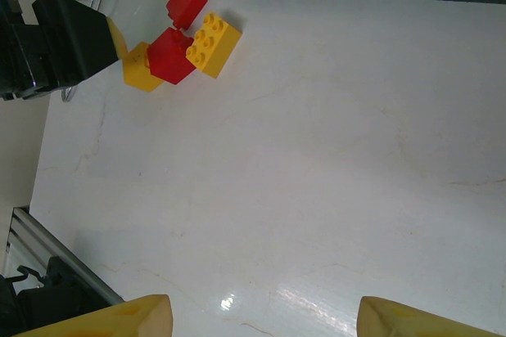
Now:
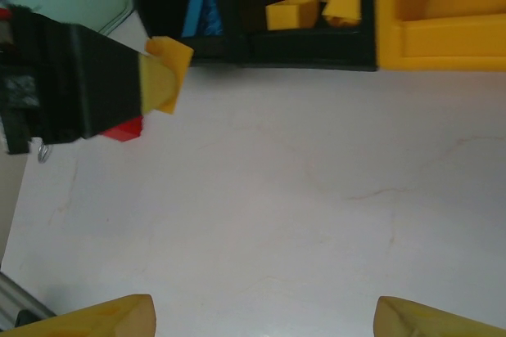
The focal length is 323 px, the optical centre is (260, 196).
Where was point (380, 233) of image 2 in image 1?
[501, 233]
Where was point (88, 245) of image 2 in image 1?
[118, 199]
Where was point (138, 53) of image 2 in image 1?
moved
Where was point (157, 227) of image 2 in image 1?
[198, 189]
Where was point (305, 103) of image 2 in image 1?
[406, 50]
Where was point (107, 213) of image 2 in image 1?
[140, 166]
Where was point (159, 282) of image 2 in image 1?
[199, 250]
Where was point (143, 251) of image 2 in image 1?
[181, 214]
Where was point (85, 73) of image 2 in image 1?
moved
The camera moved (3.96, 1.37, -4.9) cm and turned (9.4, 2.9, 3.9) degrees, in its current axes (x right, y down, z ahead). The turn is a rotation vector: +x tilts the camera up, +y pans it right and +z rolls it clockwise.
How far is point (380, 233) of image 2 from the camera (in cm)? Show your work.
Match in image 1: (501, 233)
Lens distortion: small
Corrected for the turn = (501, 233) rotated by (-9.4, -2.9, -3.9) degrees = (486, 270)
Parallax in x = 486 - 380 = 106 px
Pixels from centre = 486 - 260 = 226 px
Depth = (focal length · move right - pixels from centre · move ahead) / parallax = (323 · 3.96 - 226 · (-4.9)) / 106 = (1279.08 - (-1107.4)) / 106 = 2386.48 / 106 = 22.5 cm
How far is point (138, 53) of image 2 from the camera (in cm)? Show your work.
Match in image 1: it moved, so can't triangulate
Estimated depth ≈ 18.5 cm
